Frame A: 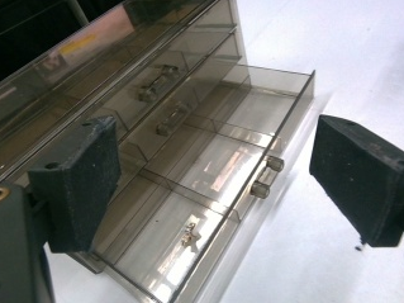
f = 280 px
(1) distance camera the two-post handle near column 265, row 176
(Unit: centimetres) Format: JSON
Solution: {"estimate_cm": 20.1}
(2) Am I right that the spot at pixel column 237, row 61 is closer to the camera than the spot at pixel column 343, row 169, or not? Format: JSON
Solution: {"estimate": false}
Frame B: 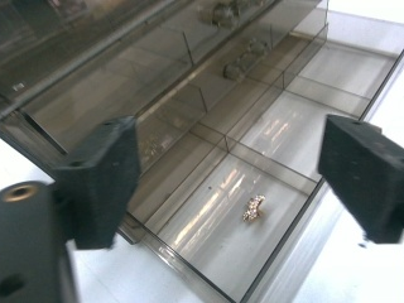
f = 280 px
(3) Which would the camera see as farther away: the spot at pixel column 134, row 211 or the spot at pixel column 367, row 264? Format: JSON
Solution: {"estimate": "spot at pixel column 134, row 211"}
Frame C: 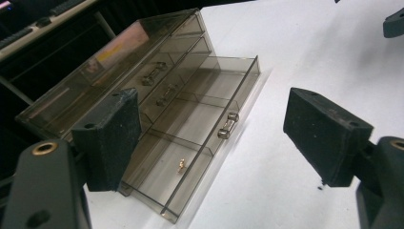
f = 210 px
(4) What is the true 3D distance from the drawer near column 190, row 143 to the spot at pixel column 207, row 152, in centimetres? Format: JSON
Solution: {"estimate_cm": 3.8}
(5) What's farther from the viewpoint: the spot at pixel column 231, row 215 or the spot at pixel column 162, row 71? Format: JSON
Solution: {"estimate": "spot at pixel column 162, row 71"}
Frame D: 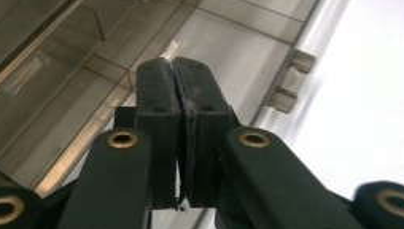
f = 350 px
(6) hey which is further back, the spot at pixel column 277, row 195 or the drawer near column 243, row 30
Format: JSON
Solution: {"estimate": "drawer near column 243, row 30"}
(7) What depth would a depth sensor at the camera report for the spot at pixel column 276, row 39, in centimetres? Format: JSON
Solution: {"estimate_cm": 20.7}
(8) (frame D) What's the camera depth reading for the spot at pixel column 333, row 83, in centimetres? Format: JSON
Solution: {"estimate_cm": 19.4}
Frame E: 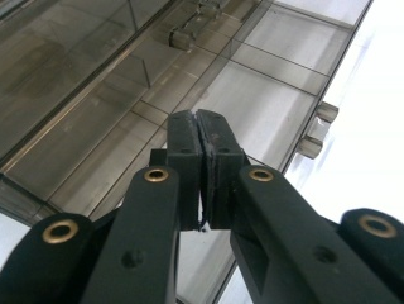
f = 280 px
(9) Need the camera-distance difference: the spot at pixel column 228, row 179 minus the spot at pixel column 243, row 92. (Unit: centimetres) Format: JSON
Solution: {"estimate_cm": -9.8}
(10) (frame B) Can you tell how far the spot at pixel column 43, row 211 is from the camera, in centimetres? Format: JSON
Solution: {"estimate_cm": 6.5}
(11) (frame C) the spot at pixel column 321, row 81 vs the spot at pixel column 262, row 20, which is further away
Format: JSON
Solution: {"estimate": "spot at pixel column 262, row 20"}
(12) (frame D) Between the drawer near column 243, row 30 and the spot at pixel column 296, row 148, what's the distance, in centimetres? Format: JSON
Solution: {"estimate_cm": 7.8}
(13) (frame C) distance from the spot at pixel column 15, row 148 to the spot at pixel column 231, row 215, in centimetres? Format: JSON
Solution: {"estimate_cm": 160.9}
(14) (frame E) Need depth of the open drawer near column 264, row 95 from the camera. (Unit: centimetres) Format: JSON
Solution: {"estimate_cm": 18.3}
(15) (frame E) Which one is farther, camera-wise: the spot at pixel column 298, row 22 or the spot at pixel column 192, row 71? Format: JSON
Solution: {"estimate": "spot at pixel column 298, row 22"}
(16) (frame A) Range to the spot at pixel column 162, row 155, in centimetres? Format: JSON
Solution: {"estimate_cm": 26.1}
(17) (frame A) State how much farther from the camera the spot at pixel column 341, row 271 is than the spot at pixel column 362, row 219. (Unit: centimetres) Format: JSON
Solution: {"estimate_cm": 7.9}
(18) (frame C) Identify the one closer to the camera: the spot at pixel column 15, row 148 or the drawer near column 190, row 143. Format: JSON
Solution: {"estimate": "drawer near column 190, row 143"}
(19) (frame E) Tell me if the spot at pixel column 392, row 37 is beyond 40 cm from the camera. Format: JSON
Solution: {"estimate": false}
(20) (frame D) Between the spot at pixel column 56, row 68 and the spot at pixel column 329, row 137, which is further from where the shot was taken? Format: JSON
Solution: {"estimate": "spot at pixel column 329, row 137"}
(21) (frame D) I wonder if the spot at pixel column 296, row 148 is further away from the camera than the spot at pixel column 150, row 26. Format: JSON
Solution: {"estimate": false}
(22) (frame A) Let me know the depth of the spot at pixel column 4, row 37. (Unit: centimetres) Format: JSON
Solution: {"estimate_cm": 132.1}
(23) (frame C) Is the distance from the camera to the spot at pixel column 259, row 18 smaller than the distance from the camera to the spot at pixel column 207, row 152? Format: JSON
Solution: {"estimate": false}
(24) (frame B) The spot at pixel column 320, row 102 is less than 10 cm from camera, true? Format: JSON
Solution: {"estimate": false}
